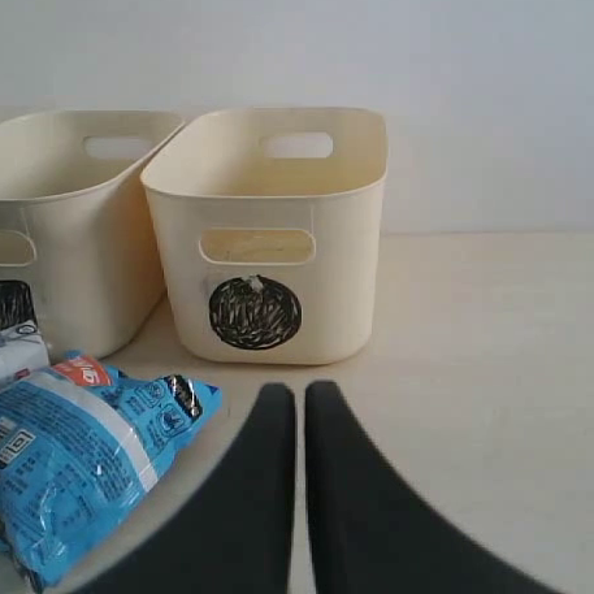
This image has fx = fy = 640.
### Looking at the image, is the circle bin at 267,211 situated on the gripper's left or right? Use a full sentence.
Relative to the gripper, the circle bin at 267,211 is on the left.

### gripper to the blue bag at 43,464: go left or go right? Use a full sentence.
To reach the blue bag, the hand has to go left.

### Robot, how far forward along the approach axis is the blue bag from your fingertips, in centimetres? Roughly is fine. Use a full sentence.
The blue bag lies ahead of the gripper tips, along the gripper axis, by 17 cm.

